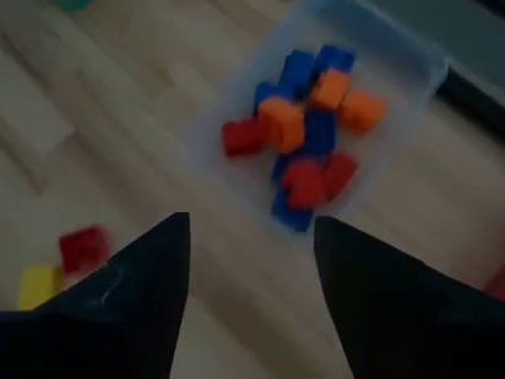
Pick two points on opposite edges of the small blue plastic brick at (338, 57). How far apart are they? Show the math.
Actual size: about 3.5 cm
Edge pixels: (316, 60), (355, 56)
Size in pixels = sqrt((355 - 316)^2 + (60 - 56)^2) = 39 px
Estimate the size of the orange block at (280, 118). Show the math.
Actual size: about 4.3 cm
Edge pixels: (280, 97), (280, 151)
Size in pixels = 151 - 97 = 54 px
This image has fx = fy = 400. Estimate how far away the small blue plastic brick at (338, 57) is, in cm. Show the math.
Distance from the camera = focal length * actual size / size in pixels = 400 * 3.5 / 39 = 35.9 cm
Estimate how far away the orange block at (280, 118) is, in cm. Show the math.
Distance from the camera = focal length * actual size / size in pixels = 400 * 4.3 / 54 = 31.9 cm
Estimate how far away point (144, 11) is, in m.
0.403
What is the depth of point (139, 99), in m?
0.371
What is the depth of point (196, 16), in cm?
39.8
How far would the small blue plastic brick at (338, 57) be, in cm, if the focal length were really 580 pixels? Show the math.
Distance from the camera = focal length * actual size / size in pixels = 580 * 3.5 / 39 = 52.1 cm
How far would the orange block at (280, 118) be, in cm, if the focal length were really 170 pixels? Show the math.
Distance from the camera = focal length * actual size / size in pixels = 170 * 4.3 / 54 = 13.5 cm
